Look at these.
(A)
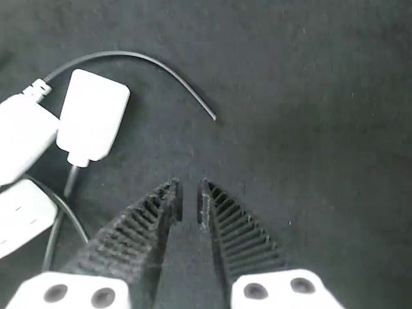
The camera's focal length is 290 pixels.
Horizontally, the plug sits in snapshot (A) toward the left.
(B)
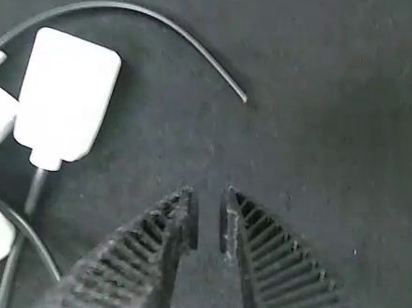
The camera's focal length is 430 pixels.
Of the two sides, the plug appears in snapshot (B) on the left.
